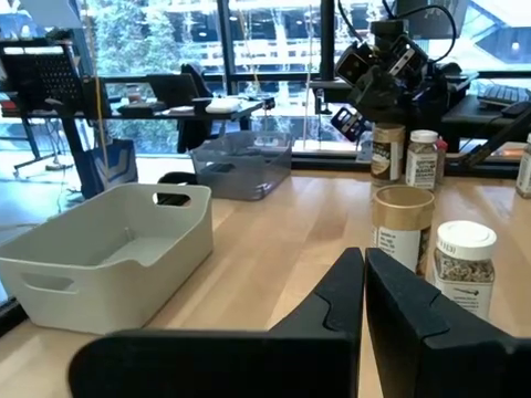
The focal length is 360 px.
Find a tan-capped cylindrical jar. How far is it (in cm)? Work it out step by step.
Location: (389, 133)
Edges: (372, 153), (401, 155)
Apparent size = √((401 - 372)² + (155 - 153)²) = 29 px
Physical size ≈ 5.2 cm
Depth = focal length · physical size / apparent size = 360 · 5.2 / 29 = 64.6 cm
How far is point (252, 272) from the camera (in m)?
0.425
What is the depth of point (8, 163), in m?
3.504
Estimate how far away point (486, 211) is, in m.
0.567
